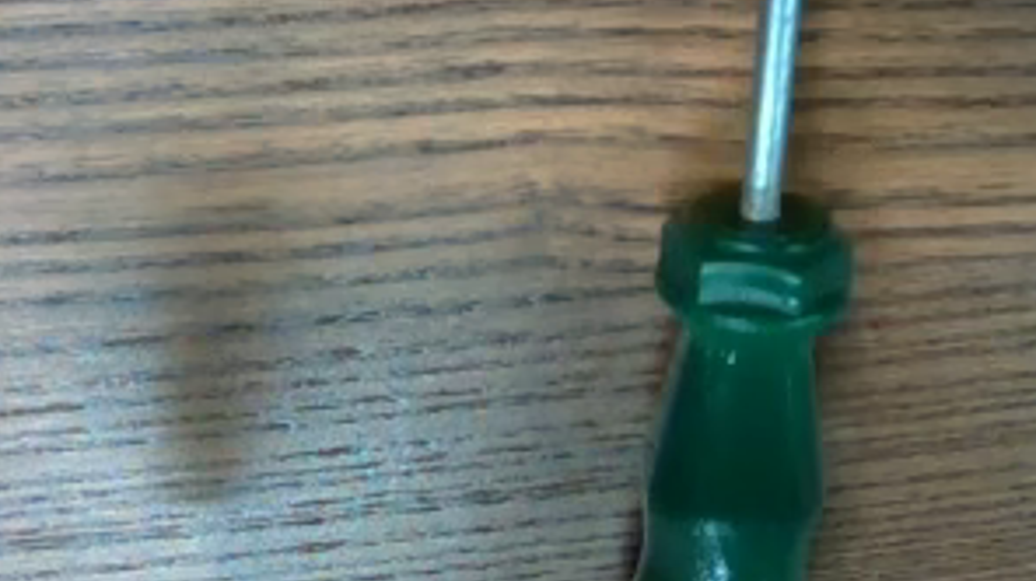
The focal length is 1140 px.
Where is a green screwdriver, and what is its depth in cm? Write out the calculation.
Location: (750, 274)
Opposite edges: (658, 259), (847, 274)
Apparent size = sqrt((847 - 658)**2 + (274 - 259)**2) = 190 px
Real size ~ 1.5 cm
Depth = focal length * real size / apparent size = 1140 * 1.5 / 190 = 9.0 cm
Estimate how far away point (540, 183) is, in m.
0.10
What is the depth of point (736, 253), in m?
0.09
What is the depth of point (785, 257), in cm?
8.7
